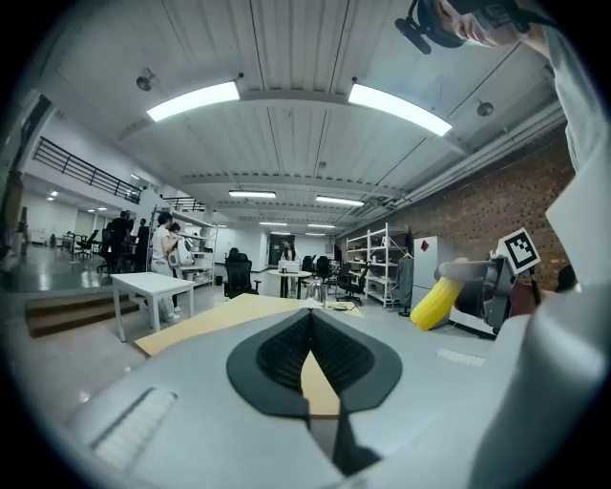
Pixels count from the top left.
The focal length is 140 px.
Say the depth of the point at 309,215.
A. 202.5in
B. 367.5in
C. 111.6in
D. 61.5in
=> A. 202.5in
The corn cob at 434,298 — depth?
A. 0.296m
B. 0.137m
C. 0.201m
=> C. 0.201m
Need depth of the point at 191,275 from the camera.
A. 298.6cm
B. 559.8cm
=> A. 298.6cm
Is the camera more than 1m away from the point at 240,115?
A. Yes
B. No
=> A. Yes
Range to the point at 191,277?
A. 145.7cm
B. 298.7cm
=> B. 298.7cm
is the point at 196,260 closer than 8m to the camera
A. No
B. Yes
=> B. Yes
